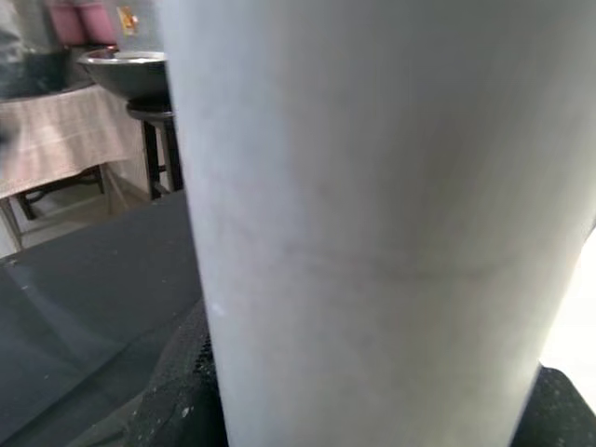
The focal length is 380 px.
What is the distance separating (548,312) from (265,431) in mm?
48

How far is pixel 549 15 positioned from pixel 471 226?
0.079ft

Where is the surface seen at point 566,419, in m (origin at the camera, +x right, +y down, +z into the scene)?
(0.044, 0.033, 0.062)

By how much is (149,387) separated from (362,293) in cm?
3.9

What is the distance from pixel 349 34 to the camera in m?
0.04

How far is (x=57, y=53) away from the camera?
97.1 cm

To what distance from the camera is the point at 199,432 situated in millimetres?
60

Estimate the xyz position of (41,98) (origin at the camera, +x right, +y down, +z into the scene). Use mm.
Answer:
(-629, -301, 922)

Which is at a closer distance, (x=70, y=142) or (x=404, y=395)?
(x=404, y=395)

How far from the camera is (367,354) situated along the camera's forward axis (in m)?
0.06

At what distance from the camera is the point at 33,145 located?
3.062 feet

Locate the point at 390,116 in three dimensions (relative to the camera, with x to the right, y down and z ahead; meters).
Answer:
(0.011, -0.012, 0.043)

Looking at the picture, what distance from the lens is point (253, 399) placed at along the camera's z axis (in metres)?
0.06

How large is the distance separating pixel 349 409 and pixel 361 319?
0.02 m

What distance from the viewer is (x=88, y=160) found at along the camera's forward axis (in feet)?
3.42

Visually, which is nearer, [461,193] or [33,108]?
[461,193]

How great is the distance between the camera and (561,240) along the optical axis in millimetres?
52

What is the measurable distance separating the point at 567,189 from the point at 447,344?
0.03 metres

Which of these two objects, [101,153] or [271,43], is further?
[101,153]

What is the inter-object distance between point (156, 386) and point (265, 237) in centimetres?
3.3

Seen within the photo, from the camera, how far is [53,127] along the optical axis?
37.71 inches
